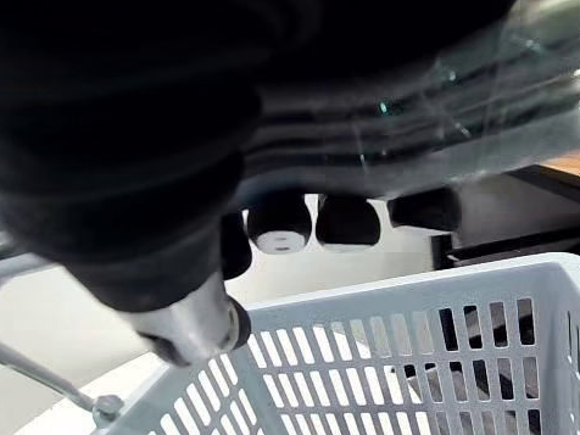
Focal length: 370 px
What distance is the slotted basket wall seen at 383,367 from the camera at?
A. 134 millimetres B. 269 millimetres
B.
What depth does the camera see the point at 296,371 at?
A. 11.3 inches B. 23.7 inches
A.
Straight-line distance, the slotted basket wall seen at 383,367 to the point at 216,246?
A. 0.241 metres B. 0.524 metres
A.
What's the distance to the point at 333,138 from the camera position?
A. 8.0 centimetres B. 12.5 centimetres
A.
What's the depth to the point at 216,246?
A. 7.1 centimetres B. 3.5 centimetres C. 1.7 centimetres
A.
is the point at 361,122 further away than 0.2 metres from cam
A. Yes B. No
B.
